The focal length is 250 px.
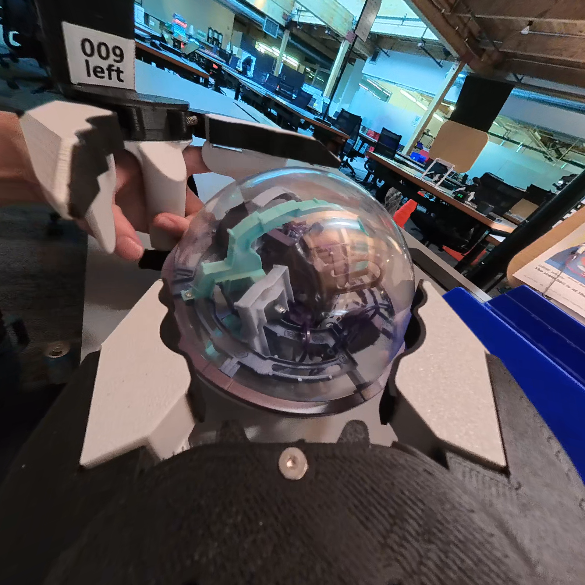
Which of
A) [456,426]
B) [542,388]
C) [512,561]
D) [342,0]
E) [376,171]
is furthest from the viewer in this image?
[342,0]

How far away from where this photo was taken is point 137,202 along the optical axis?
0.181 m

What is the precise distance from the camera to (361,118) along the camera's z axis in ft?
11.898

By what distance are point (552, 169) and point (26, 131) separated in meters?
7.360

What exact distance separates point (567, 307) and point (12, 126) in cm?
59.5

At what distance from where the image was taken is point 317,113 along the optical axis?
446.3 centimetres

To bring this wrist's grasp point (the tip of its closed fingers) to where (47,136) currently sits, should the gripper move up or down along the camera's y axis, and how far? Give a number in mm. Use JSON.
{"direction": "up", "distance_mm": 36}

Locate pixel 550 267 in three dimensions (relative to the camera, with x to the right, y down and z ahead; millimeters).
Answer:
(383, -37, 365)

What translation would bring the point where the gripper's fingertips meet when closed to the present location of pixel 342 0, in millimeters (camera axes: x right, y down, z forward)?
(991, -5835, 4758)

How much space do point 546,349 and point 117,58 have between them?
55.3 cm

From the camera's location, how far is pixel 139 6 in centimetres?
442.5

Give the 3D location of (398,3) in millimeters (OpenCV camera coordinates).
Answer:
(2146, -5817, 4946)

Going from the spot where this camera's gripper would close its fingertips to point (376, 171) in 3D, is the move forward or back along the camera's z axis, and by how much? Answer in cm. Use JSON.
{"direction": "forward", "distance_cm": 200.7}

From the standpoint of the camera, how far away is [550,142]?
498.5 cm

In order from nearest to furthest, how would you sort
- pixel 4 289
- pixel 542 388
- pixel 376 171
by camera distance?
pixel 542 388 < pixel 4 289 < pixel 376 171

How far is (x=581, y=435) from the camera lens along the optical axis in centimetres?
18.6

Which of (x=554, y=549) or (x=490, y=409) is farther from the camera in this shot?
(x=490, y=409)

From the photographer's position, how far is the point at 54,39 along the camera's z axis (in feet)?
0.452

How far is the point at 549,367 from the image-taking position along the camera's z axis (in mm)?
196

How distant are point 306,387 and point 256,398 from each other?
2.5cm

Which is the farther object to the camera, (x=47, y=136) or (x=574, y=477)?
(x=47, y=136)

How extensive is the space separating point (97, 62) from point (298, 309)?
201 millimetres

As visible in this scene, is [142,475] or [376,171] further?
[376,171]

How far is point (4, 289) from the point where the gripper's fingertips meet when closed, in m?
1.291

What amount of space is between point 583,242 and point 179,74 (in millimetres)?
2999

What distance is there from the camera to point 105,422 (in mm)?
60

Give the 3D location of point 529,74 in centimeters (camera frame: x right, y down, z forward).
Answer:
(481.5, -442.6, 498.3)
